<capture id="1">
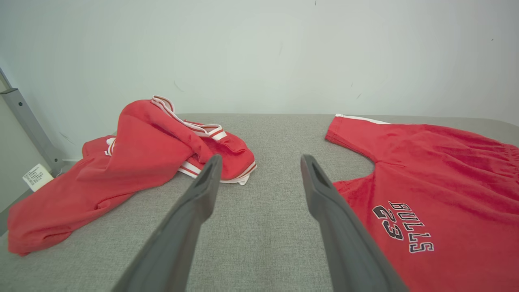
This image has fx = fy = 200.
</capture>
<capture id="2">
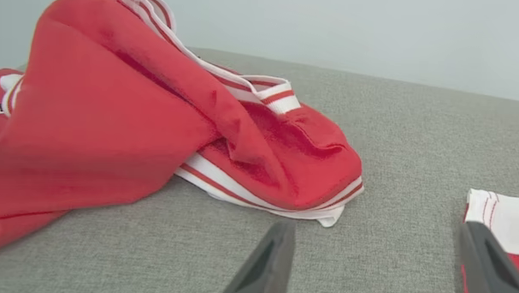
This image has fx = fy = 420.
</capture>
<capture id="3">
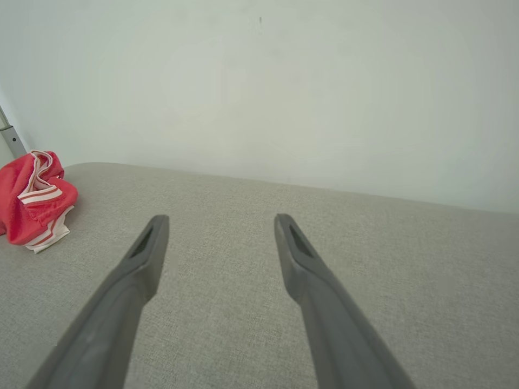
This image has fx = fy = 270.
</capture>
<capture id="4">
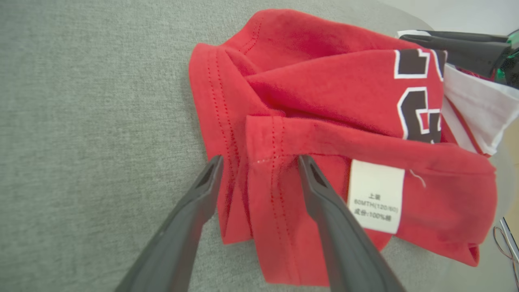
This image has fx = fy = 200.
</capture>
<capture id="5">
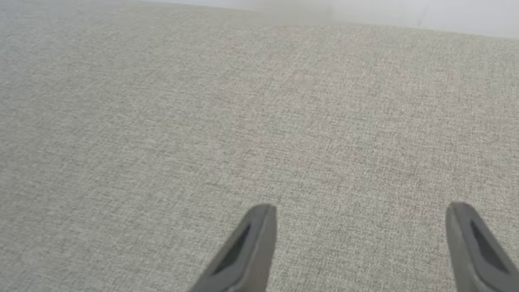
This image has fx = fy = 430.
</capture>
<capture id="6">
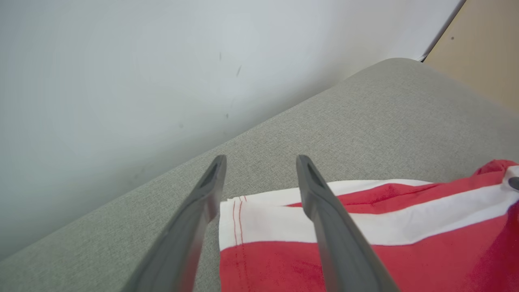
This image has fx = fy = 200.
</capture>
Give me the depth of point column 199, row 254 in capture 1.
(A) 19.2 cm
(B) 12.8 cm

(A) 19.2 cm

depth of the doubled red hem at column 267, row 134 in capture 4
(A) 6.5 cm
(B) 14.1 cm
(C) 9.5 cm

(C) 9.5 cm

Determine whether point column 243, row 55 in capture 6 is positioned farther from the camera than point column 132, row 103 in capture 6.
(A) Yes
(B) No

(A) Yes

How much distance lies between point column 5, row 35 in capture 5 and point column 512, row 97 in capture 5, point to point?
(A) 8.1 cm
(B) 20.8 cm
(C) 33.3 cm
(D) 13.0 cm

(C) 33.3 cm

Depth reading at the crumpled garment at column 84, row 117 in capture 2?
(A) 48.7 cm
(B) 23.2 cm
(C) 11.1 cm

(B) 23.2 cm

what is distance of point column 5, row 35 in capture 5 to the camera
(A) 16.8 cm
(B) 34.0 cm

(B) 34.0 cm

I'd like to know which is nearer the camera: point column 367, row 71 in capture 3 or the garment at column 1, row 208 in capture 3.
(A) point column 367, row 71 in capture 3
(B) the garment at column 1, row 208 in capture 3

(B) the garment at column 1, row 208 in capture 3

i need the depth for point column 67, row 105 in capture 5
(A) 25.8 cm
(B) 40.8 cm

(A) 25.8 cm

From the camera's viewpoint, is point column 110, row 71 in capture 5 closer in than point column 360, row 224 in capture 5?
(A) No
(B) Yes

(A) No

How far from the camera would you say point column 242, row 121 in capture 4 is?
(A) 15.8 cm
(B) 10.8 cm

(B) 10.8 cm

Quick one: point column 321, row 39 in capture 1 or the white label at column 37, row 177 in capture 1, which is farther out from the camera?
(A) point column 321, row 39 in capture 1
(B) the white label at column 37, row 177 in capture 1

(A) point column 321, row 39 in capture 1

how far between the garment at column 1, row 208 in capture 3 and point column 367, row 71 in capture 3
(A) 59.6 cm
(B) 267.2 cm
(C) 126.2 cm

(A) 59.6 cm

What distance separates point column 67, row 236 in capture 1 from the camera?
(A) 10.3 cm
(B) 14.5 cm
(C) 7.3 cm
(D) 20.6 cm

(D) 20.6 cm

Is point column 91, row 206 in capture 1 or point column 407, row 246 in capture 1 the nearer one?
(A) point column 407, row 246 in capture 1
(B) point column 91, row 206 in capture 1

(A) point column 407, row 246 in capture 1

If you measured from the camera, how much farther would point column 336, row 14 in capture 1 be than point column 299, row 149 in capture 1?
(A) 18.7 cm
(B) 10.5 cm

(A) 18.7 cm

